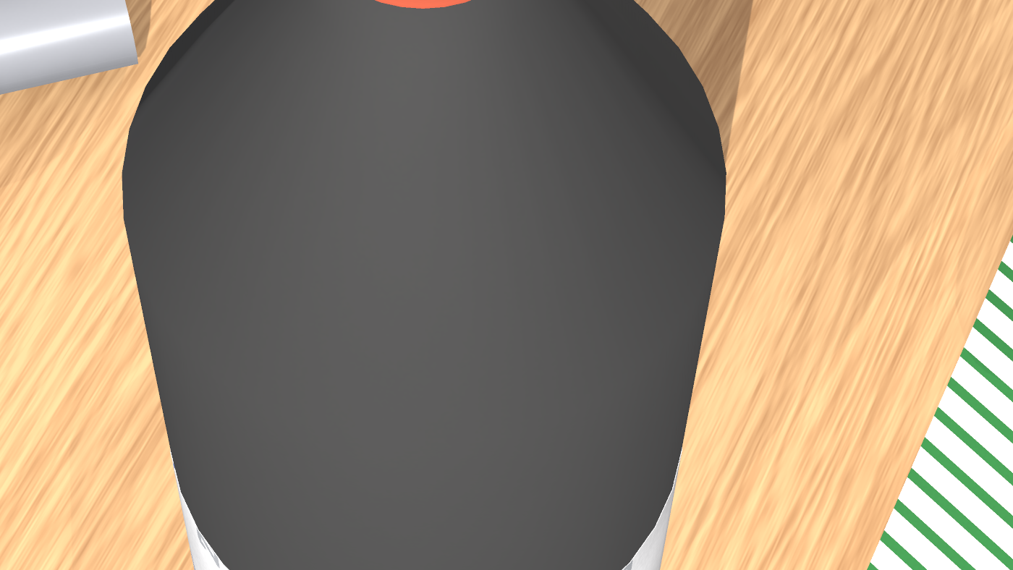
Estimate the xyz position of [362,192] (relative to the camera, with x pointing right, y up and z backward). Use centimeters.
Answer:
(-1.9, 1.2, -34.4)

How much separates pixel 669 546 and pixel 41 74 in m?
0.194

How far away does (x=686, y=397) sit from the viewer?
0.413 meters

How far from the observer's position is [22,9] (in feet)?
2.125

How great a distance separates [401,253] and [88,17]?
1.052 feet

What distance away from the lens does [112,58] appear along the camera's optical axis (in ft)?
2.153

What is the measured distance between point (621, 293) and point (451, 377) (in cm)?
2.6

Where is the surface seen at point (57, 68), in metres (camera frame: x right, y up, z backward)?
(-0.111, 0.053, -0.654)

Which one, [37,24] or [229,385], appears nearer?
[229,385]

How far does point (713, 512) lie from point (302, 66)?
0.297 m

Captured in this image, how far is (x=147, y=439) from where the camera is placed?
2.037 ft

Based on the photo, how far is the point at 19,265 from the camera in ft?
2.110

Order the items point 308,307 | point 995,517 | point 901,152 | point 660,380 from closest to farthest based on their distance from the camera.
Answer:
point 308,307 → point 660,380 → point 995,517 → point 901,152

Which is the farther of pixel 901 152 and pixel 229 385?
pixel 901 152

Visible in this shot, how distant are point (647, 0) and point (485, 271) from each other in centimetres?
34.5

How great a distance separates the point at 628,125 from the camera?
1.173 ft

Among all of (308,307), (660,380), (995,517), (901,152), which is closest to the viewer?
(308,307)

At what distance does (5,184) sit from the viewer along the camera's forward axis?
0.654m

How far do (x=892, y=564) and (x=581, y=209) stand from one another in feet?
0.915

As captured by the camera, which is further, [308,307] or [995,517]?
[995,517]

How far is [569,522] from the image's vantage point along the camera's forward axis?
402 millimetres

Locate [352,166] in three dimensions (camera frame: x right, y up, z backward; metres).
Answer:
(-0.020, 0.015, -0.342)

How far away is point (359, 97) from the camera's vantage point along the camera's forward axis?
0.336m
